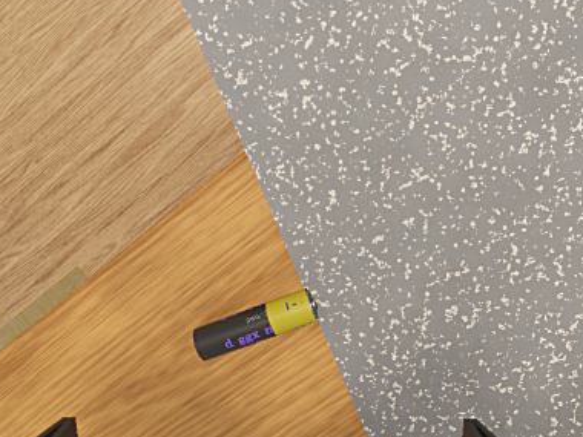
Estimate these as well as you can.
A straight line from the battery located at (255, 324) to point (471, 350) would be 94 millimeters long.
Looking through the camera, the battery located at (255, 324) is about 208 millimeters away.
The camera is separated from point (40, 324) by 227 millimeters.
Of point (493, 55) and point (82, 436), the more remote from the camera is point (82, 436).
